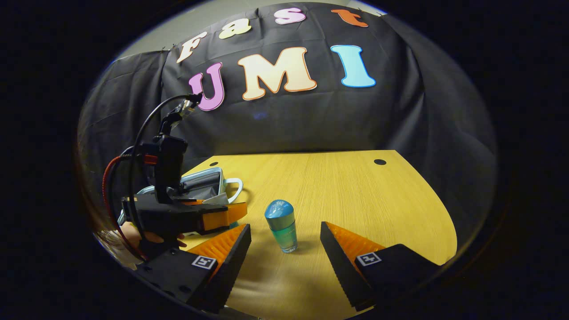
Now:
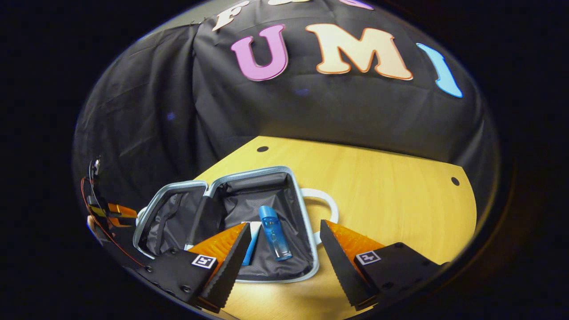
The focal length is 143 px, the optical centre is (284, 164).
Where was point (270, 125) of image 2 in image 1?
[221, 145]
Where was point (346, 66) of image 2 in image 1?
[262, 91]
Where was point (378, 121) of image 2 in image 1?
[292, 128]
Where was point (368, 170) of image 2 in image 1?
[285, 166]
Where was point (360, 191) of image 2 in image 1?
[272, 179]
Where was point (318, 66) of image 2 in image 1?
[243, 95]
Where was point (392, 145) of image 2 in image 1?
[311, 145]
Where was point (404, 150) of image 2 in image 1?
[323, 147]
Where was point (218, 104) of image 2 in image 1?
[181, 131]
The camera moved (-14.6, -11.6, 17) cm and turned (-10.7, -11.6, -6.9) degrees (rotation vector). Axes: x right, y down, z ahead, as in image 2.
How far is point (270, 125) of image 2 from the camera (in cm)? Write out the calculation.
In image 1: (221, 145)
Lens distortion: too large to triangulate
Depth: about 67.4 cm
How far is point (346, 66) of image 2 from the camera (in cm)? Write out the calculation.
In image 1: (262, 91)
Lens distortion: too large to triangulate
Depth: about 34.0 cm
